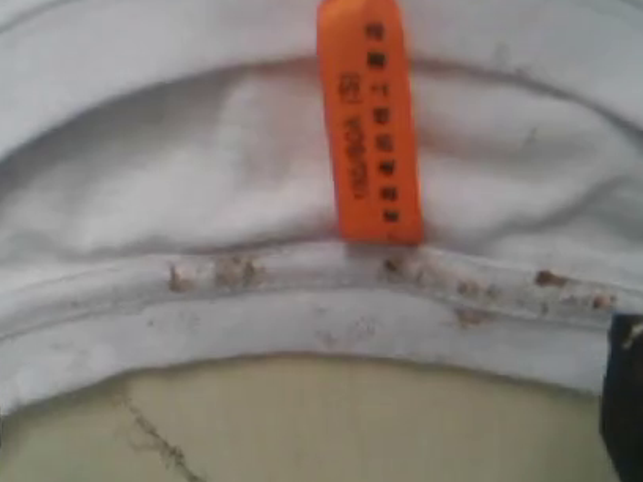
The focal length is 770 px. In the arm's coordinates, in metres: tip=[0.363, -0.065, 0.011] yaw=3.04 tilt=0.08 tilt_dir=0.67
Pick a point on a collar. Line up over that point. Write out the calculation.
Collar: pixel (260, 285)
Where the gripper would land: (305, 291)
Error right in the picture ≈ -0.008 m
Error up in the picture ≈ 0.001 m
Picture right, in the arm's axes = (cos(yaw), sin(yaw)) = (cos(3.04), sin(3.04)) = (-0.995, 0.101)
Picture up, in the arm's axes = (-sin(yaw), cos(yaw)) = (-0.101, -0.995)
Move = error right × picture right + error up × picture up = -0.008 × (-0.995, 0.101) + 0.001 × (-0.101, -0.995) = (0.008, -0.002) m
Target = tip + move = (0.363, -0.065) + (0.008, -0.002) = (0.371, -0.067) m
Length of the move = √(0.008² + (-0.002)²) = 0.008 m
Lined up before the move (within 0.02 m)? 0.008 < 0.02, so yes
